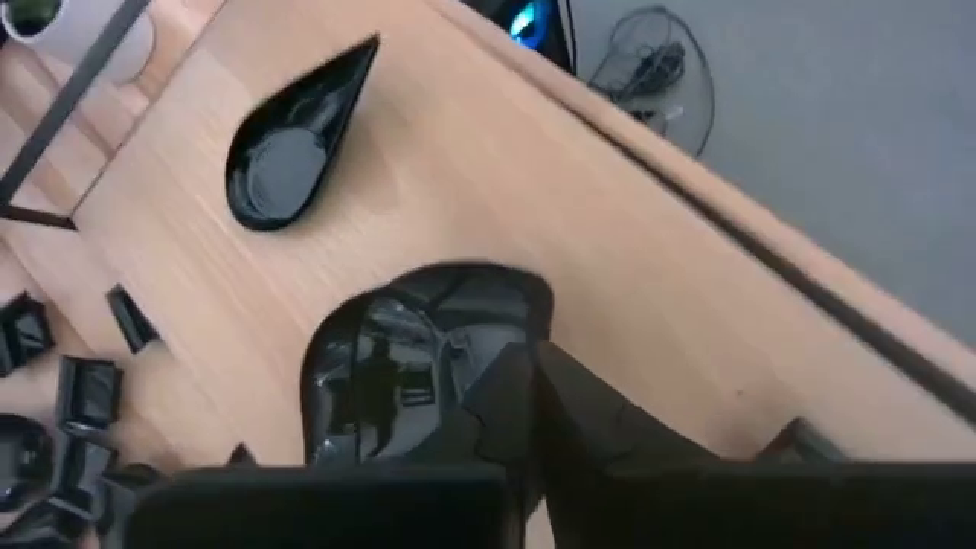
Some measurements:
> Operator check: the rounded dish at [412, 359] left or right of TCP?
left
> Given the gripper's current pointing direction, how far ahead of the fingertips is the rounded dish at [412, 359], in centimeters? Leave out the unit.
3.3
